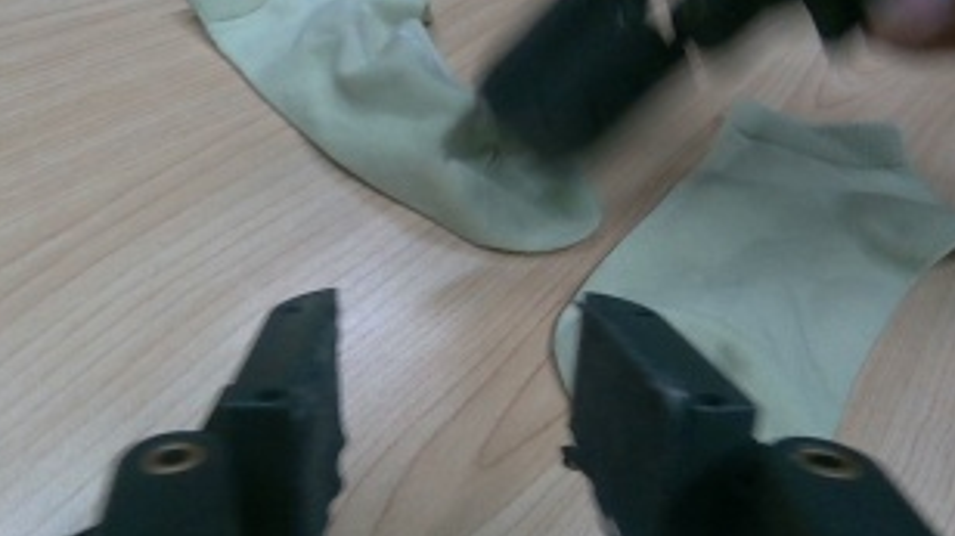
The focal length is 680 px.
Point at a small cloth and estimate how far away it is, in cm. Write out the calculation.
Location: (776, 255)
Opposite edges: (693, 174), (881, 326)
Span in the image = √((881 − 693)² + (326 − 174)²) = 242 px
Actual span ≈ 7.6 cm
Depth = focal length × actual span / span in the image = 680 × 7.6 / 242 = 21.4 cm
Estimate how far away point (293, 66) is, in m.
0.232
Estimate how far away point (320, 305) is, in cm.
10.1
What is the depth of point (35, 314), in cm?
16.4
